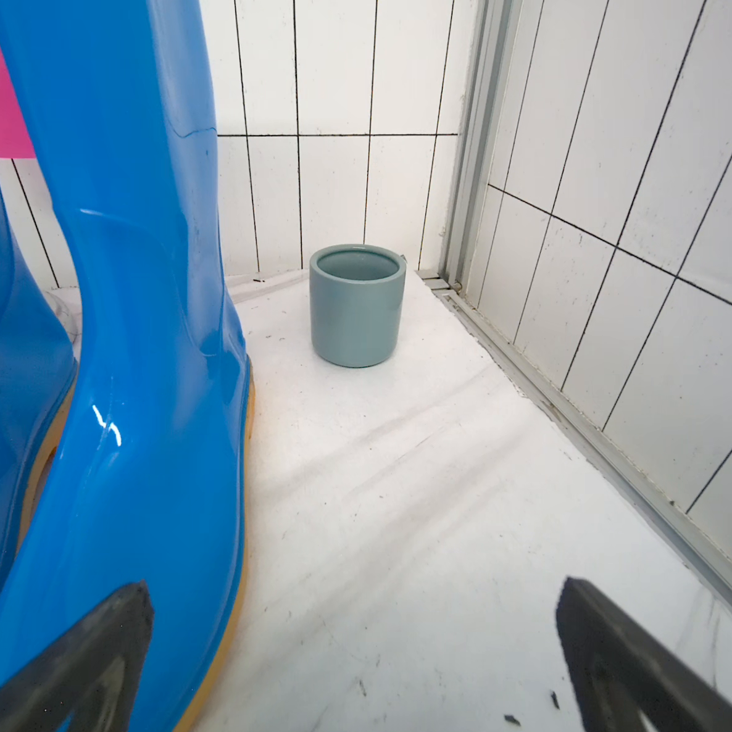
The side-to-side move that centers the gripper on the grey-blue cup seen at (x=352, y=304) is 0.8 centimetres to the left.
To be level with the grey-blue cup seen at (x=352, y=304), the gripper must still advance 23.4 centimetres.
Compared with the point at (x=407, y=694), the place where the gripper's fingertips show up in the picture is higher.
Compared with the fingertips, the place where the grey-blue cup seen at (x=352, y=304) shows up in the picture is higher.
